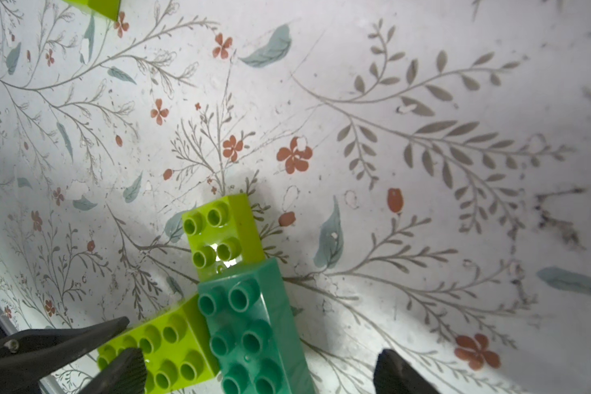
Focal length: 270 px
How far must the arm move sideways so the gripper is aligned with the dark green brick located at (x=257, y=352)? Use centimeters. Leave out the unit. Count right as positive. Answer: -0.2
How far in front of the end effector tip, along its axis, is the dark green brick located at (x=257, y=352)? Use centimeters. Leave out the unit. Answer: 1.0
